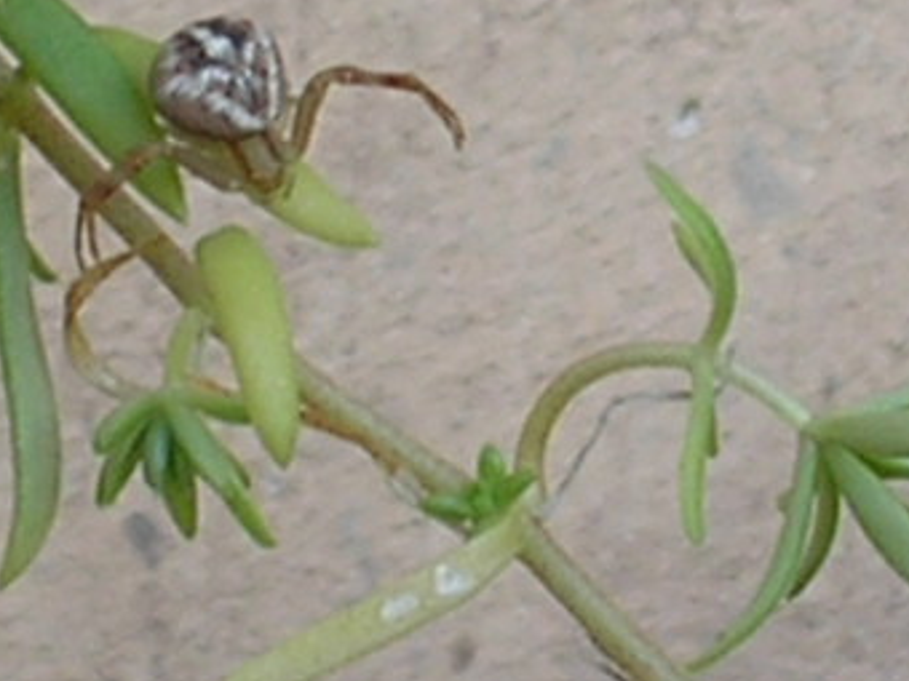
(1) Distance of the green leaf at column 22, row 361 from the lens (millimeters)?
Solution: Close to 200 millimeters.
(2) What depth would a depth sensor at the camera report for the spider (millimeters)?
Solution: Maybe 189 millimeters.
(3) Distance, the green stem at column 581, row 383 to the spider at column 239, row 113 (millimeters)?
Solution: 25 millimeters or so.
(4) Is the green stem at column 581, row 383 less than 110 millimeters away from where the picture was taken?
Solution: no
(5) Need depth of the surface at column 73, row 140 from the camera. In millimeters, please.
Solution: Somewhere near 199 millimeters.
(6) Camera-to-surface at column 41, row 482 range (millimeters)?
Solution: Its depth is about 201 millimeters.
